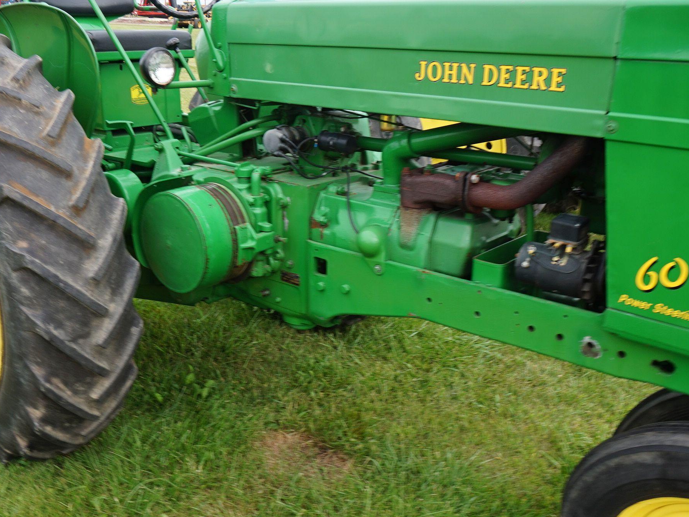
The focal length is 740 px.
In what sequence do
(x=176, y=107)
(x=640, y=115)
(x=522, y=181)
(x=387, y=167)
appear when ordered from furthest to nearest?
1. (x=176, y=107)
2. (x=387, y=167)
3. (x=522, y=181)
4. (x=640, y=115)

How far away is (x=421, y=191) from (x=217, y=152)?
1.12 m

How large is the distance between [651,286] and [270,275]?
1435 mm

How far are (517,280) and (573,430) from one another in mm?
946

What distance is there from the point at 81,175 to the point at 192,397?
3.48 ft

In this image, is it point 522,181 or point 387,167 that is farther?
point 387,167

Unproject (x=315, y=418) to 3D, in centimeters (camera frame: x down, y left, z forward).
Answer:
(62, 11, 284)

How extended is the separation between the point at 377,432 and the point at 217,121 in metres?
1.44

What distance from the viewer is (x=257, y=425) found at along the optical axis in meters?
2.78

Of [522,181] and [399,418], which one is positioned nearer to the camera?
[522,181]

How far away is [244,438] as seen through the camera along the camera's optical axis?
2.70 m

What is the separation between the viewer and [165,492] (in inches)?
94.4

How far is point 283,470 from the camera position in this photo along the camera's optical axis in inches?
101

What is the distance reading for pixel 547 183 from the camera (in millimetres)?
2048

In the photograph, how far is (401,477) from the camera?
2.52 meters

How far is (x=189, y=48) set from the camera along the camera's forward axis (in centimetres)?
388

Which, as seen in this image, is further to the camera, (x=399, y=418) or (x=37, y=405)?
(x=399, y=418)

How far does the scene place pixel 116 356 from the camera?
2227 mm

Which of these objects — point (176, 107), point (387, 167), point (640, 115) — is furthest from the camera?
point (176, 107)

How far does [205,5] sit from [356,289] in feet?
4.70

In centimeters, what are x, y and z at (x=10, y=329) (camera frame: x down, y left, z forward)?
(21, 98, 213)

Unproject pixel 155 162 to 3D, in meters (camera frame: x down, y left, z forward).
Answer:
(-0.38, 0.75, 2.94)

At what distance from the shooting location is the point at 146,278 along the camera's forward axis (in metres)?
2.86
